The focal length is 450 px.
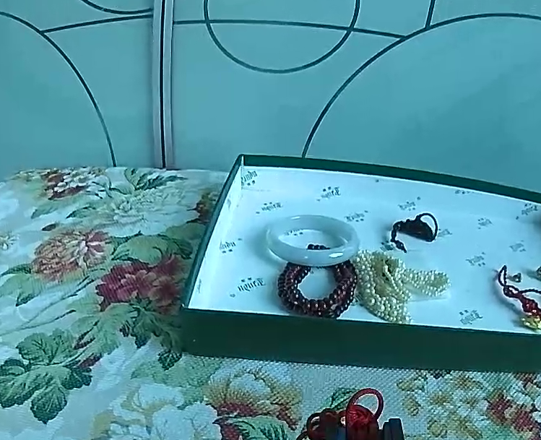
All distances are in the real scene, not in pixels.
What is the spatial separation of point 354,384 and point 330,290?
0.08 metres

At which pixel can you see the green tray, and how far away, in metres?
(418, 350), 0.224 metres

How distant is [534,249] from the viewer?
0.35 metres

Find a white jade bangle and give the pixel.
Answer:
(313, 238)

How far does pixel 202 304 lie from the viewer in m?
0.27

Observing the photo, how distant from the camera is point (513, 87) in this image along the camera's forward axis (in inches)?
15.76

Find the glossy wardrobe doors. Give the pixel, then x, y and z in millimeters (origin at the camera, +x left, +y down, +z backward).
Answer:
(433, 25), at (-146, -201, -390)

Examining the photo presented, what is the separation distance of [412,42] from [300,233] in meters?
0.23

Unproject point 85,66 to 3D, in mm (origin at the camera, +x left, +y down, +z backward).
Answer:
(217, -185, -461)

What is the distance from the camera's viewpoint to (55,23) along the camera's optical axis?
43.6 cm

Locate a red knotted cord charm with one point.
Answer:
(353,423)

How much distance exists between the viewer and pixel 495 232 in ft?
1.23

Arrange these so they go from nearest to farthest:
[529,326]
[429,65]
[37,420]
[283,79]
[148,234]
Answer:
[37,420] < [529,326] < [148,234] < [429,65] < [283,79]

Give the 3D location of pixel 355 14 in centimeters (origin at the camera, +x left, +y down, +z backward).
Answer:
(-7.1, -20.6, -40.0)

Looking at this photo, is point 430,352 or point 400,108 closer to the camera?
point 430,352

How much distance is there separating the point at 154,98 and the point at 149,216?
0.538ft

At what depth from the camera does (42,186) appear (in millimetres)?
437

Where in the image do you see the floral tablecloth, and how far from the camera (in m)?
(71, 423), 0.201 m

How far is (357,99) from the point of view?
0.44 m

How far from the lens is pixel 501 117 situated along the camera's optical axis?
0.42m

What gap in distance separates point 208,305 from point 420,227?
186mm

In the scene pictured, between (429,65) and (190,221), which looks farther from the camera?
(429,65)
